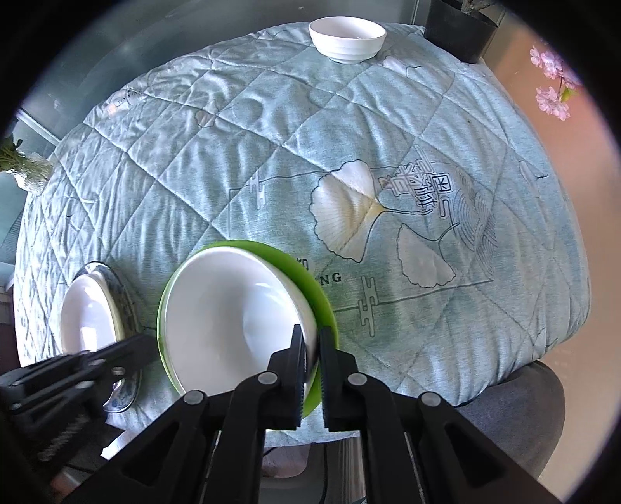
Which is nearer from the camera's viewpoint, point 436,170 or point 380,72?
point 436,170

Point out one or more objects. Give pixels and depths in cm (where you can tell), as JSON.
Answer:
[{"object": "small white ribbed bowl", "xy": [347, 39]}, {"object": "green plate", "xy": [310, 279]}, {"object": "black pot", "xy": [459, 33]}, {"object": "quilted blue-green cloth", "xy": [388, 135], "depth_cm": 20.3}]

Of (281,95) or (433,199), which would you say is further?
(281,95)

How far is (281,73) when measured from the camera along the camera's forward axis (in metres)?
0.228

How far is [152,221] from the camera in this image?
0.670 ft

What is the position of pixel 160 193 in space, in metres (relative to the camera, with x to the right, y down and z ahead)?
(-0.163, -0.080, 0.209)

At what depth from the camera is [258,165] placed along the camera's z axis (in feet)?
0.672

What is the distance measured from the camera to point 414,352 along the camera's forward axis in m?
0.171

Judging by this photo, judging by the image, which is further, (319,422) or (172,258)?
(172,258)

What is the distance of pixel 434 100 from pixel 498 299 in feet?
0.779

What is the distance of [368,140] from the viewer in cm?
20.2

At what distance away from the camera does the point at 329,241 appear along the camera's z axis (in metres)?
0.188

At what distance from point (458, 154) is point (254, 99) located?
23.6 cm

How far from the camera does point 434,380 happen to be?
0.166 meters

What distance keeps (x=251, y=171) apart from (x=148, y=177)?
0.443 feet

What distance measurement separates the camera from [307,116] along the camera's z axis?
0.212m

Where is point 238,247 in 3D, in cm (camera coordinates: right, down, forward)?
(-4.3, -1.2, 13.3)

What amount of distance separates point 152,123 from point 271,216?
253 millimetres
